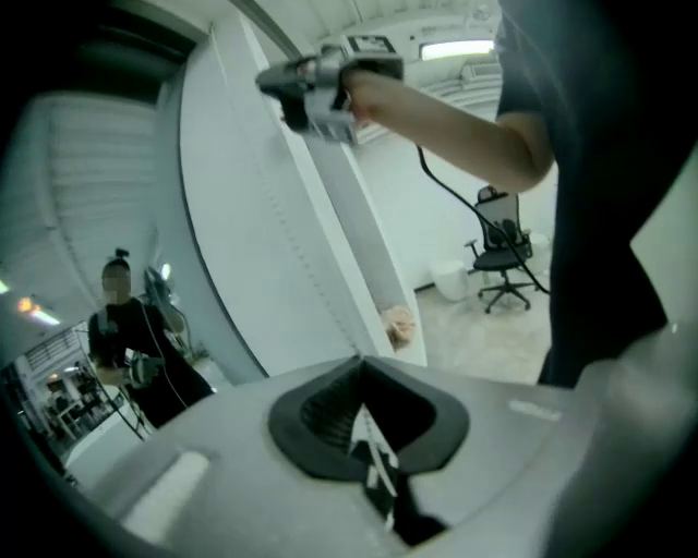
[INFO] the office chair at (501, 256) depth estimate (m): 1.31
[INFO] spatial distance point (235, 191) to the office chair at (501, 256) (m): 1.98
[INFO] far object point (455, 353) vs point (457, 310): point (457, 310)
